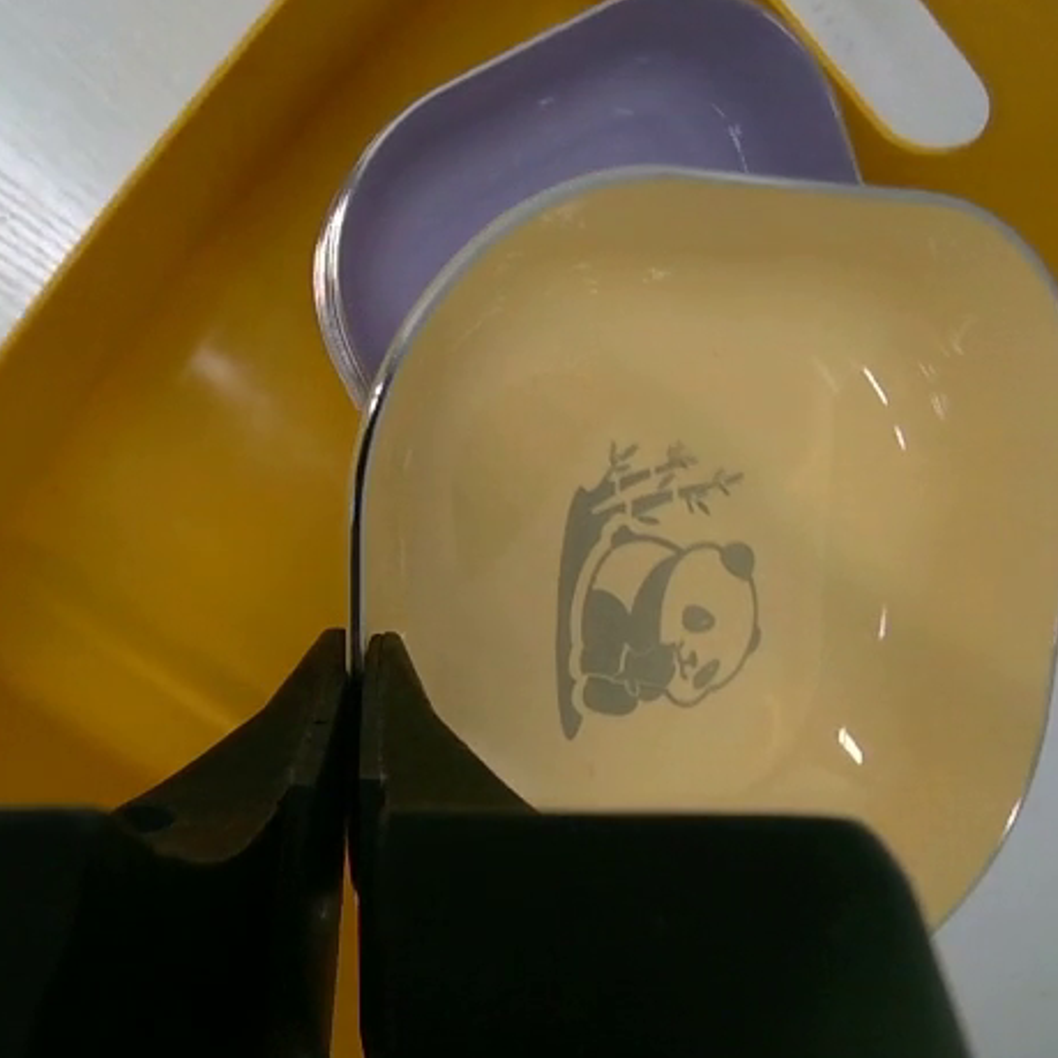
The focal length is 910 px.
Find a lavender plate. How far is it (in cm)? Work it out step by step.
Pixel: (669, 77)
Endpoints: (314, 278), (813, 55)
Size in the image = sqrt((813 - 314)^2 + (278 - 55)^2) = 547 px
True size ≈ 13.8 cm
Distance = focal length * true size / size in the image = 910 * 13.8 / 547 = 23.0 cm
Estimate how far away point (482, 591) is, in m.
0.157
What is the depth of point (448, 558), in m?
0.155
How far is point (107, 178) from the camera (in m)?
0.262
